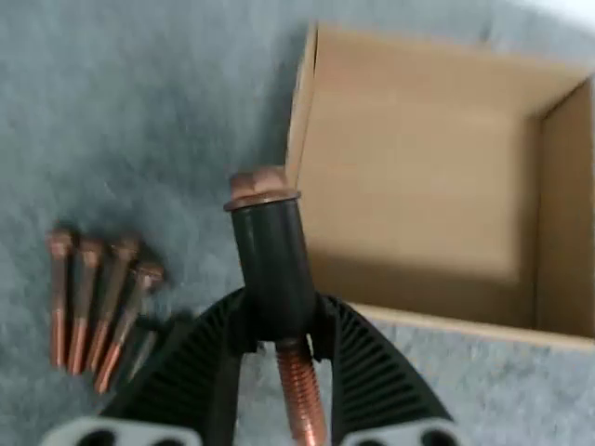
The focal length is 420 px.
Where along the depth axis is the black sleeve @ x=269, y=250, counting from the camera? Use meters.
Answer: 0.114 m
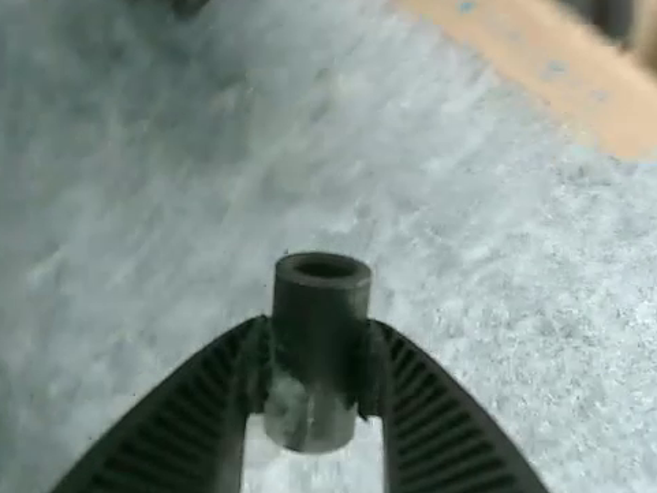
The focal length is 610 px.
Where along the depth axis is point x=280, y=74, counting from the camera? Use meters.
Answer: 0.239 m
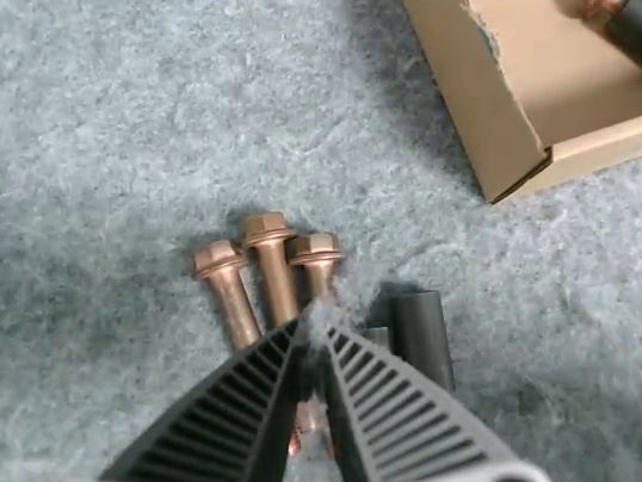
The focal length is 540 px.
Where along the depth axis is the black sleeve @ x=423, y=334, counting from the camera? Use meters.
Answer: 0.176 m
